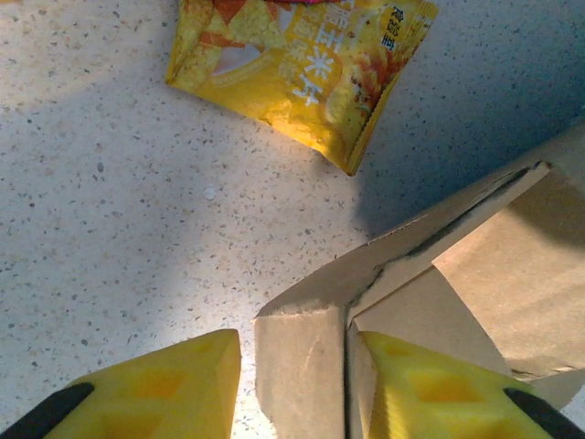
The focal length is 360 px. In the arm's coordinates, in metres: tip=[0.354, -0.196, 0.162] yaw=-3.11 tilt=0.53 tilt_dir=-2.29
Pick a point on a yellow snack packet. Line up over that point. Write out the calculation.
Yellow snack packet: at (312, 70)
Spot straight below the gripper: (214, 251)
Gap right in the picture ≈ 0.055 m
Gap up in the picture ≈ 0.110 m
Picture right, in the arm's axes = (cos(yaw), sin(yaw)) = (cos(-3.11), sin(-3.11)) = (-1.000, -0.032)
Picture up, in the arm's axes = (-sin(yaw), cos(yaw)) = (0.032, -1.000)
Move = gap right × picture right + gap up × picture up = 0.055 × (-1.000, -0.032) + 0.110 × (0.032, -1.000) = (-0.051, -0.112) m
Target = tip + move = (0.354, -0.196) + (-0.051, -0.112) = (0.303, -0.308) m
Length of the move = √((-0.051)² + (-0.112)²) = 0.123 m
Lined up already (within 0.02 m)? 0.123 ≥ 0.02, so no
